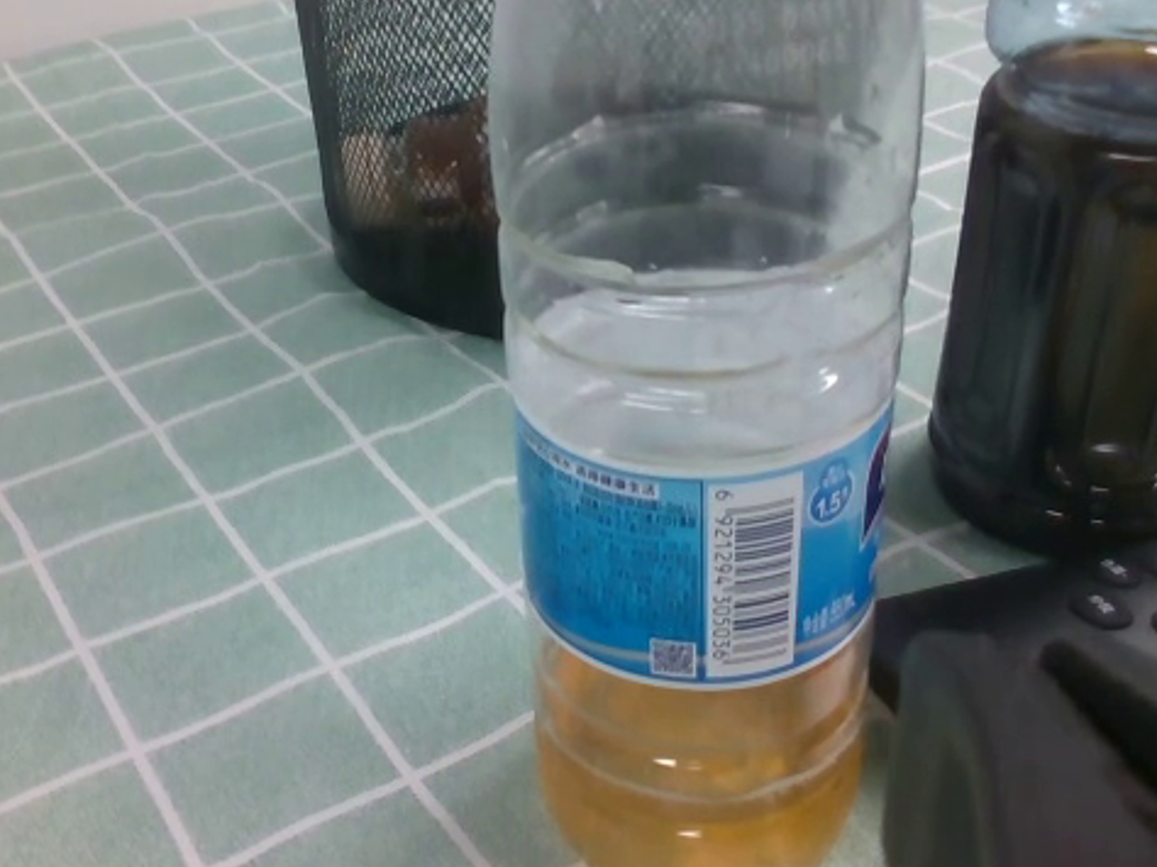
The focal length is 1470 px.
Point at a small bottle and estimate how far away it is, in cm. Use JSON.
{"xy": [709, 62], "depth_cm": 19.9}
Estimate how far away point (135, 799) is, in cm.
30.1
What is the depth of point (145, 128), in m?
0.606
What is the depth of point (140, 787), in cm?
30.4
